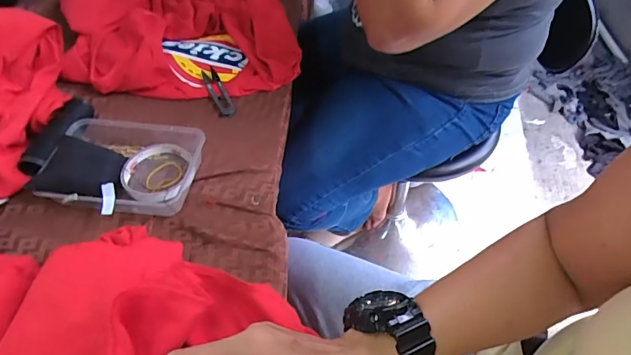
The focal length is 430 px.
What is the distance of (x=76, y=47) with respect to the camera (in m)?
0.648

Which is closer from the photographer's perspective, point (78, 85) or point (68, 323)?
point (68, 323)

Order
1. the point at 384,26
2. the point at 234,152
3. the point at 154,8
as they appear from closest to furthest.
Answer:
the point at 384,26, the point at 234,152, the point at 154,8

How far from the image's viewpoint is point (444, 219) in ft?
4.172

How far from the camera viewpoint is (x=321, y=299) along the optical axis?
22.21 inches

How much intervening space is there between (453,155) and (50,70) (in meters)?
0.637

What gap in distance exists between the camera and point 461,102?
0.705 meters

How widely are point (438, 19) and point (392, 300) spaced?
0.322m

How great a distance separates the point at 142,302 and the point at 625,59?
5.914 ft

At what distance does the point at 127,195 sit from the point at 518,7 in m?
0.566

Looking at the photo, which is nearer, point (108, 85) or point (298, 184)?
point (108, 85)

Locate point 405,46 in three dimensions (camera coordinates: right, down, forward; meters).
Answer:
(0.106, -0.154, 0.505)

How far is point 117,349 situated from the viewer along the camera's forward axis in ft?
0.887

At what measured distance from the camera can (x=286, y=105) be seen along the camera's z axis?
614 mm

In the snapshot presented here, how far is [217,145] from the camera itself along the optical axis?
0.564 meters

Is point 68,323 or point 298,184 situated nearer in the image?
point 68,323

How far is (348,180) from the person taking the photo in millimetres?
715

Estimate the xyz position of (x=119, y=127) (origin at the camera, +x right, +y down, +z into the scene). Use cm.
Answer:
(-25.0, -6.3, 54.7)

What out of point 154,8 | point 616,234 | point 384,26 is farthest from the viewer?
point 154,8

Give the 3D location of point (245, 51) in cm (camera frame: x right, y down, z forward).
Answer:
(-10.7, -19.3, 65.6)

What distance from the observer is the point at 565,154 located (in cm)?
136.4

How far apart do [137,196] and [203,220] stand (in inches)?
3.32

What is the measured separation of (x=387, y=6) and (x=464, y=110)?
0.297m
